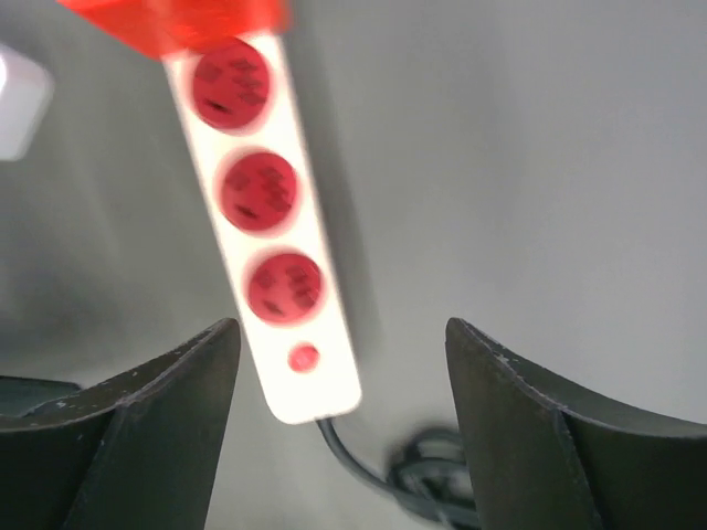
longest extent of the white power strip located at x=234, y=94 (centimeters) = 17
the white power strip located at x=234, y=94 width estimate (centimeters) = 5
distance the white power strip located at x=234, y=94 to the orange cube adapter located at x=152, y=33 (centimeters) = 4
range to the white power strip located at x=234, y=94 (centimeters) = 17
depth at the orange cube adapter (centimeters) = 15
